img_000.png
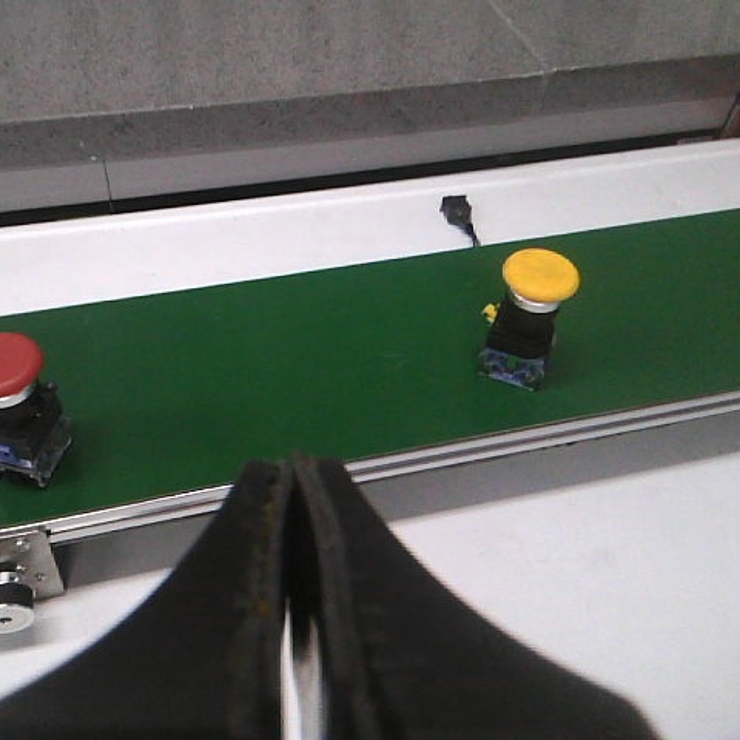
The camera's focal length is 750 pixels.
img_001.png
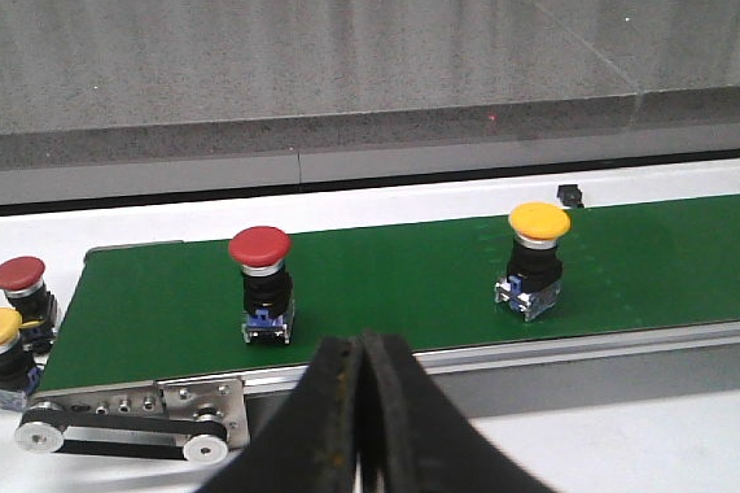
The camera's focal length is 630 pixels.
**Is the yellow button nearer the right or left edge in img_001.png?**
right

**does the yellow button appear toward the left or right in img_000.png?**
right

